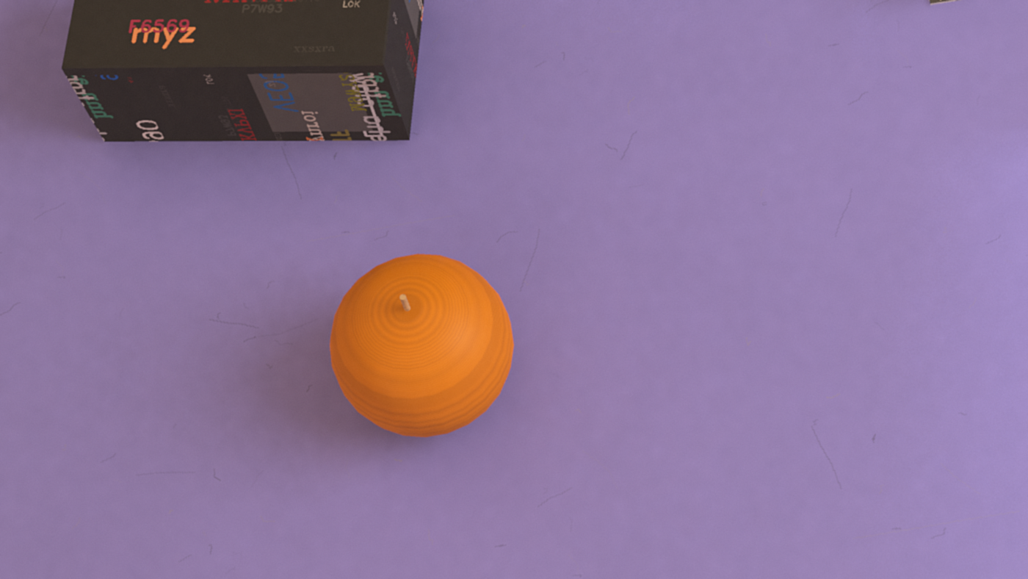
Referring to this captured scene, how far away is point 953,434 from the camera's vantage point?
0.888 meters

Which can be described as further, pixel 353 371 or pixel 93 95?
pixel 93 95

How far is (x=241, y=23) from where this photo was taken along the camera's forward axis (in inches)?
37.18

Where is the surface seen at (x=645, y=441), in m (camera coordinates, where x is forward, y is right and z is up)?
(0.904, 0.054, -0.063)

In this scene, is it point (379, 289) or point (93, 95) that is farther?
point (93, 95)

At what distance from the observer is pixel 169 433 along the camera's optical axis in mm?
934

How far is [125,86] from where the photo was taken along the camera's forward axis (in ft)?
3.139

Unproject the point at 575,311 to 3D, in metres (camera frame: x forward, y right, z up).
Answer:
(0.934, 0.026, -0.009)

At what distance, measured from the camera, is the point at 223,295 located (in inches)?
37.79

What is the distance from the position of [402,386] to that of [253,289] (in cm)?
12.4

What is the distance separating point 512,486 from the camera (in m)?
0.902

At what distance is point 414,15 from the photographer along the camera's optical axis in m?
0.992

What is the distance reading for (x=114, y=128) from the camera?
0.991 metres

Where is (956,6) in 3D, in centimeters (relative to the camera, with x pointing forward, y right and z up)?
(97.7, 19.8, 12.6)

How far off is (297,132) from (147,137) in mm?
71

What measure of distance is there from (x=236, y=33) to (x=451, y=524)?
23.1cm

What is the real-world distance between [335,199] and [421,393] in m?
0.143

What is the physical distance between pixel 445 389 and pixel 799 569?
15.8cm

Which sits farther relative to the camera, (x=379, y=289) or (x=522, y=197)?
(x=522, y=197)

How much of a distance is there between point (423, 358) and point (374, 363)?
0.79 inches

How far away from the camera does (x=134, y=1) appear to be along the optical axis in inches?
37.67
